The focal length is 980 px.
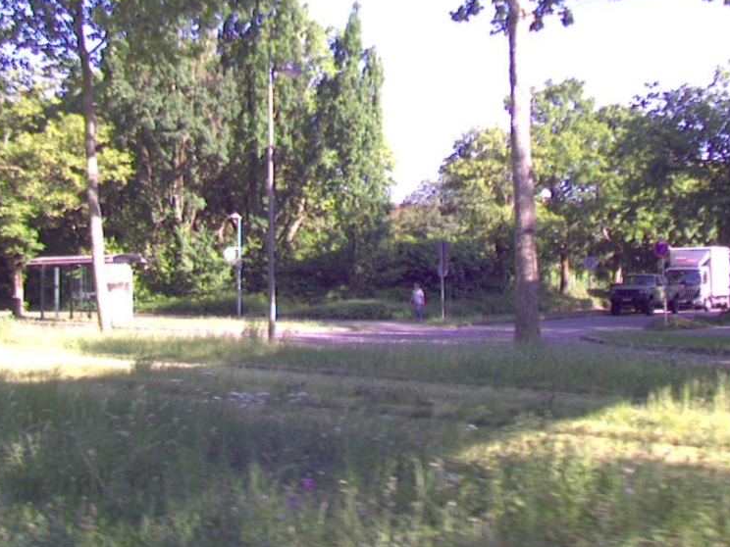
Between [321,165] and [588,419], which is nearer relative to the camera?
[588,419]

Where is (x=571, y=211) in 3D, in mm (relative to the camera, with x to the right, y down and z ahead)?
(11186, -3277, 53304)

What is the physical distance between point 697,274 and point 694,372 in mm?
46526

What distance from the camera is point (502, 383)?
13111mm

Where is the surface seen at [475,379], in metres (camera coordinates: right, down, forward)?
(1.50, 1.41, 13.41)

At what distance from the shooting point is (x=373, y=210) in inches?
1837

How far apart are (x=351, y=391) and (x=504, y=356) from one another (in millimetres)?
3384

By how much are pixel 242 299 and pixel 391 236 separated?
7759 mm

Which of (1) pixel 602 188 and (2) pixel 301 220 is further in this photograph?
(2) pixel 301 220

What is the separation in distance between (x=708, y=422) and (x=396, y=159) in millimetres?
48709

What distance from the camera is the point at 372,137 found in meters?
45.1

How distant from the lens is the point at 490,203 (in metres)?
50.9

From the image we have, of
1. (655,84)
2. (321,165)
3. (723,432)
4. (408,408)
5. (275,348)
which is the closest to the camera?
(723,432)

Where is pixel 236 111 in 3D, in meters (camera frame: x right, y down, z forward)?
(-6.07, -7.51, 46.26)

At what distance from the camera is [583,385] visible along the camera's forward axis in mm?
12418

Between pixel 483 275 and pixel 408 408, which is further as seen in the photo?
pixel 483 275

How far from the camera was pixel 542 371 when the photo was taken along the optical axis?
44.0ft

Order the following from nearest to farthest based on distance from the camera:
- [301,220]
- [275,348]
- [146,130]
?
[275,348] → [146,130] → [301,220]

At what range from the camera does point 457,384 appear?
12904mm

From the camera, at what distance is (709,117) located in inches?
1522

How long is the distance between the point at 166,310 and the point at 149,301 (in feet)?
8.82

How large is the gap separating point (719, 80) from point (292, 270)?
2172 centimetres

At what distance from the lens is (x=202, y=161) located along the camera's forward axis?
4684cm
